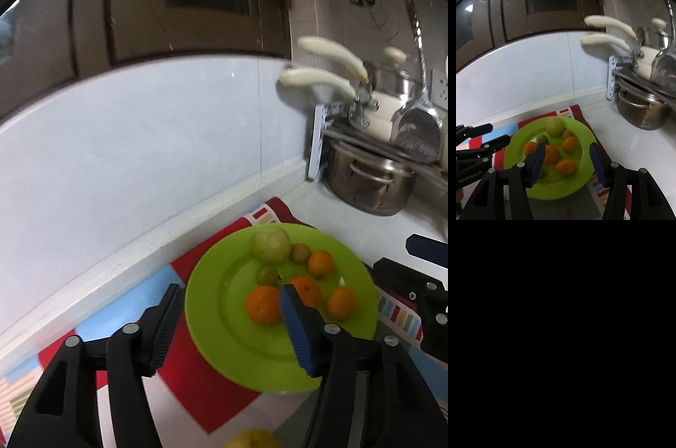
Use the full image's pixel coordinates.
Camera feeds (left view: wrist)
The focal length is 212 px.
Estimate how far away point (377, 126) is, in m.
0.25
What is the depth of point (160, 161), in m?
0.21
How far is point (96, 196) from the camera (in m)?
0.18
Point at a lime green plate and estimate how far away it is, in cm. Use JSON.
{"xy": [220, 331], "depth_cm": 19.8}
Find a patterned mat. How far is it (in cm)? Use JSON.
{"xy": [199, 390], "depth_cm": 16.3}
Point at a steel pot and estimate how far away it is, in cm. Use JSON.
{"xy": [368, 183], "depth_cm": 29.7}
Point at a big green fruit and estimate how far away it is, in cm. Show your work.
Location: (271, 244)
Opposite edges: (253, 243), (292, 246)
Apparent span = √((292 - 253)² + (246 - 243)²) = 39 px
Actual span ≈ 4.7 cm
Distance = focal length × actual span / apparent span = 212 × 4.7 / 39 = 25.5 cm
